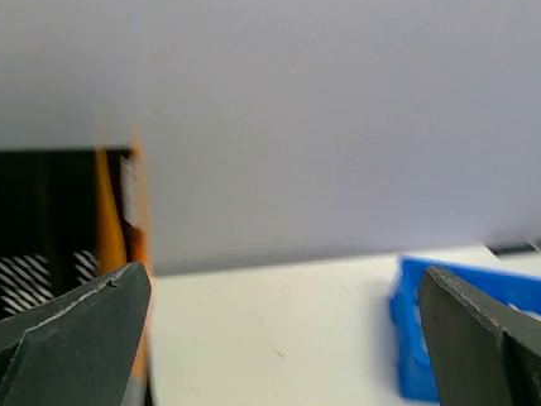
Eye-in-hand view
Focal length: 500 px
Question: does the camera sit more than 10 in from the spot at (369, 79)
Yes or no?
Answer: Yes.

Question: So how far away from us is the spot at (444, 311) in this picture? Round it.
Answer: It's about 12 cm away.

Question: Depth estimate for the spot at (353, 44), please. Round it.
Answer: About 62 cm from the camera.

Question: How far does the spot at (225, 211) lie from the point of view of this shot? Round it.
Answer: Roughly 72 cm from the viewpoint.

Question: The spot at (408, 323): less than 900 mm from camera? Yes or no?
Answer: Yes.

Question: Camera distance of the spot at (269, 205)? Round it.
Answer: About 73 cm.

